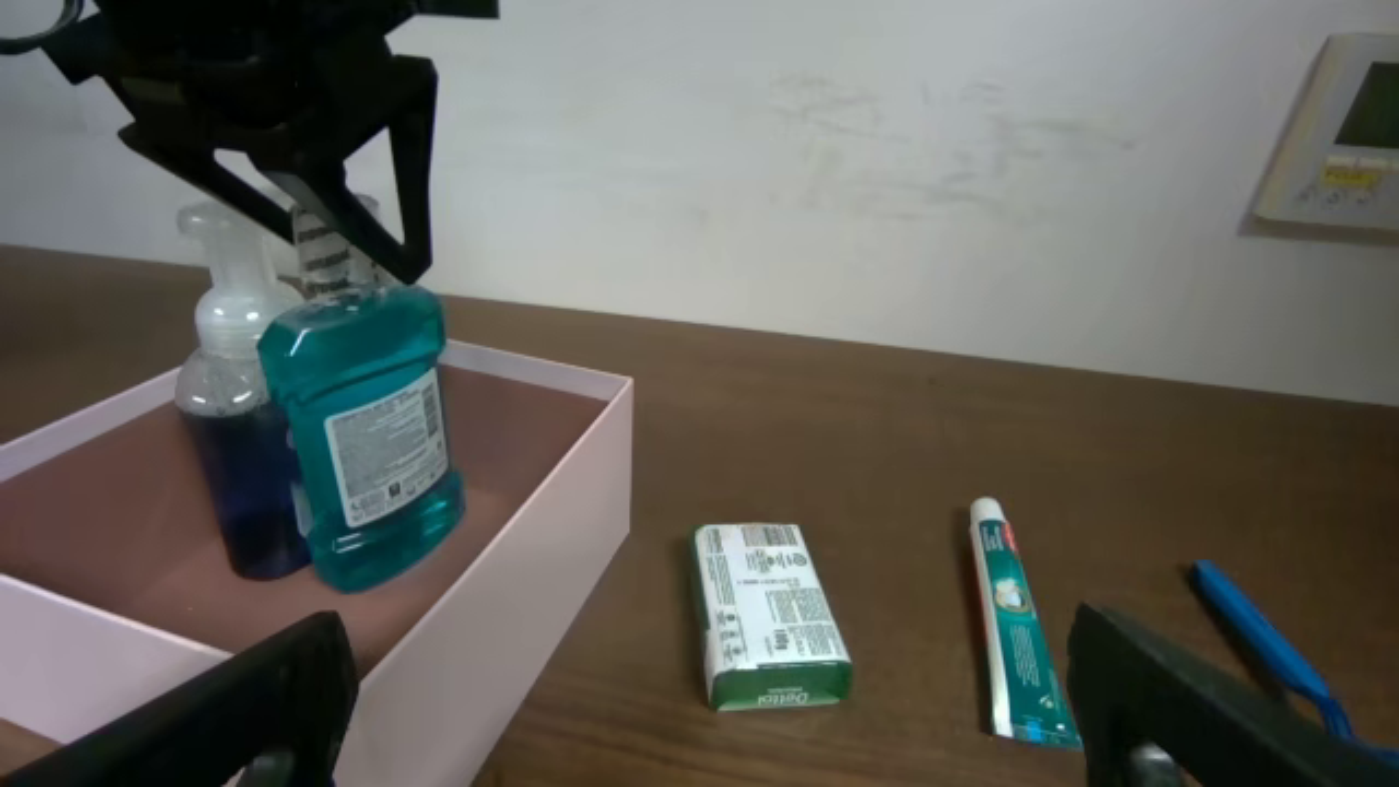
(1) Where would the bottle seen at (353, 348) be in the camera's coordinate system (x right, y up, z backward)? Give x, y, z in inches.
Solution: (-5.3, 0.7, -11.0)
